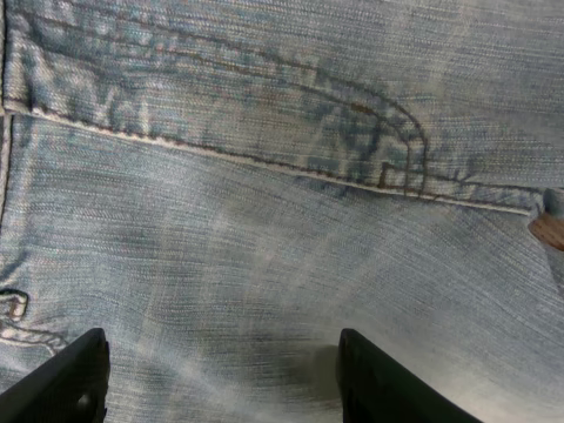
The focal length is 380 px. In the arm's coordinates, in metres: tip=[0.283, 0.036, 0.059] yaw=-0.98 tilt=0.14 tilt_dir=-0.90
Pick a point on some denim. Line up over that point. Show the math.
Denim: pixel (219, 178)
Spot straight below the gripper: (194, 188)
Offset right in the picture ≈ 0.013 m
Offset up in the picture ≈ 0.005 m
Picture right, in the arm's axes = (cos(yaw), sin(yaw)) = (cos(-0.98), sin(-0.98)) = (0.557, -0.830)
Picture up, in the arm's axes = (-sin(yaw), cos(yaw)) = (0.830, 0.557)
Move = offset right * picture right + offset up * picture up = 0.013 * (0.557, -0.830) + 0.005 * (0.830, 0.557) = (0.011, -0.008) m
Target = tip + move = (0.283, 0.036) + (0.011, -0.008) = (0.294, 0.028) m
Distance to move = sqrt(0.011^2 + (-0.008)^2) = 0.014 m
Already lined up (within 0.02 m)? 0.014 < 0.02, so yes
